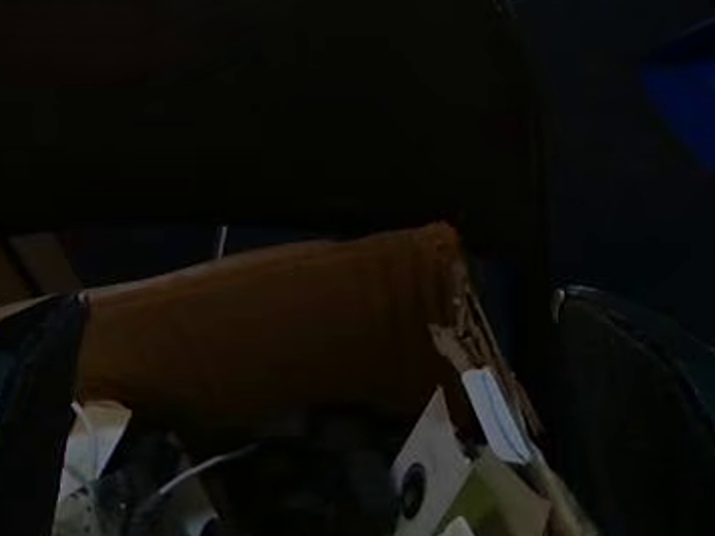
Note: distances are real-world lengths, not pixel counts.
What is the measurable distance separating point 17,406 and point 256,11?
305 millimetres

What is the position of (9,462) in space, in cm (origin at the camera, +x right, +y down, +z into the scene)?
(-3.3, 1.8, 7.6)

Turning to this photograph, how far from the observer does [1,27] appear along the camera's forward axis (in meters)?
0.372

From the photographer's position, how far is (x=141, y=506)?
347 millimetres

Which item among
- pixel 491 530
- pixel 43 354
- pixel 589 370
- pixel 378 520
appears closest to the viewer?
pixel 43 354

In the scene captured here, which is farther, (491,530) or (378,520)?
(378,520)

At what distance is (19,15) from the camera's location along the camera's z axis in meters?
0.368

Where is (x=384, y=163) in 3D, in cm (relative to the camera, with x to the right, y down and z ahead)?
(1.2, -4.7, 37.3)

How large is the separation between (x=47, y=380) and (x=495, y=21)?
301 mm

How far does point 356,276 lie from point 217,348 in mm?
79

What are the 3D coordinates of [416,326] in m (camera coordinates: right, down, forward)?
(0.027, 0.027, 0.398)

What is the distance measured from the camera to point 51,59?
0.375 meters

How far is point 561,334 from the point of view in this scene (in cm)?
12.2

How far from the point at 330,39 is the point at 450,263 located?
0.112 meters

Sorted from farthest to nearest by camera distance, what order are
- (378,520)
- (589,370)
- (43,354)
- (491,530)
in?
1. (378,520)
2. (491,530)
3. (589,370)
4. (43,354)

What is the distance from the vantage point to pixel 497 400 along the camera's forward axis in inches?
12.17

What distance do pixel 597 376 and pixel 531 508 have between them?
199 mm

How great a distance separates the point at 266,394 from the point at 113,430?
0.078 metres

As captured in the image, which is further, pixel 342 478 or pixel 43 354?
pixel 342 478

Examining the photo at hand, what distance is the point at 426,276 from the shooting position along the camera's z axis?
1.236 ft

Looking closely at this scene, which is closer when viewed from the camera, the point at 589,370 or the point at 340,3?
the point at 589,370

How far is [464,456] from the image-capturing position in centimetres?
33.5

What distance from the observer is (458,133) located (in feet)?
1.197
